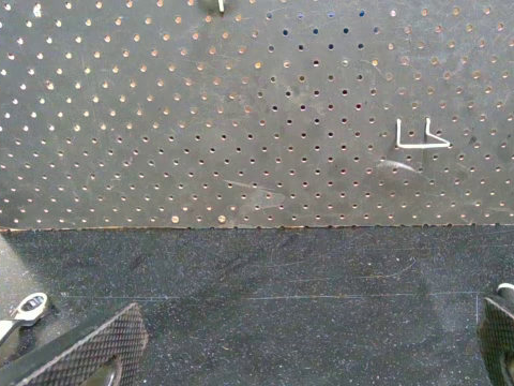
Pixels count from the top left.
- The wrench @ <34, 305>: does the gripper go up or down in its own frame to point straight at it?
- In the gripper's frame, pointing straight at the wrench @ <34, 305> requires the gripper to move down.
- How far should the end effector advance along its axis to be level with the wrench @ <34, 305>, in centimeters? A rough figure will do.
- 14 cm along the approach axis.
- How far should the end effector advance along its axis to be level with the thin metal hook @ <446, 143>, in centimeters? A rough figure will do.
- 24 cm along the approach axis.
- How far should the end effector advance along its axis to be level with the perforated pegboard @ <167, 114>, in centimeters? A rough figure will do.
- 25 cm along the approach axis.
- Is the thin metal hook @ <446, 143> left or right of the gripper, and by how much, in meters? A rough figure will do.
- 0.12 m to the right to line up with the thin metal hook @ <446, 143>.
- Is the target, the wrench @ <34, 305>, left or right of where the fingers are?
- Confirmed: left.
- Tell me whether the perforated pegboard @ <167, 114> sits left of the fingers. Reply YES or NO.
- YES
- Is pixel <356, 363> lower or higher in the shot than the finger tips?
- In the shot, pixel <356, 363> appears lower than the finger tips.
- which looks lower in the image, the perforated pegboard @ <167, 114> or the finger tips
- In the image, the finger tips appear lower than the perforated pegboard @ <167, 114>.
